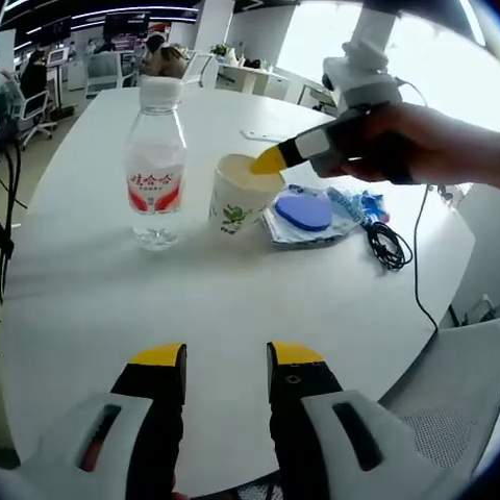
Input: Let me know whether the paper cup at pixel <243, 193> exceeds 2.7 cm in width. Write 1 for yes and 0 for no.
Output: 1
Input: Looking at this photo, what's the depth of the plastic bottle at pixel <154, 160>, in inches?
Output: 5.9 in
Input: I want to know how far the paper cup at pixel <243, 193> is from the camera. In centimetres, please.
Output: 21.5 cm
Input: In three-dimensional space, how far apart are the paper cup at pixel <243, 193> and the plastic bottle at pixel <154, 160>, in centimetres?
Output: 9.6 cm
